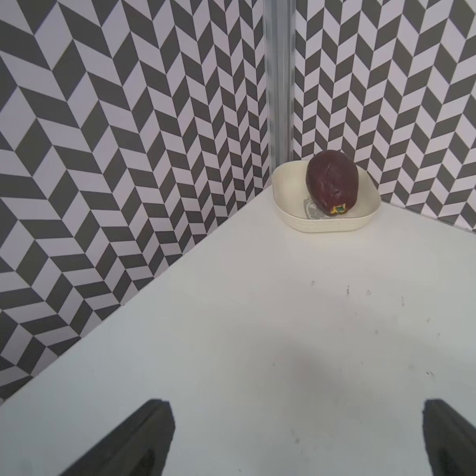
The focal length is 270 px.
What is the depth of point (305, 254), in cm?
35.6
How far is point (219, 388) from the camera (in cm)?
23.5
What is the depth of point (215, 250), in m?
0.357
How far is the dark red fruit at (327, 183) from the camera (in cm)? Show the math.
Real size ≈ 7.4 cm
Endpoints: (306, 183), (358, 183)
Size in the image = 358 - 306 = 52 px
Depth = focal length * real size / size in the image = 270 * 7.4 / 52 = 38.4 cm
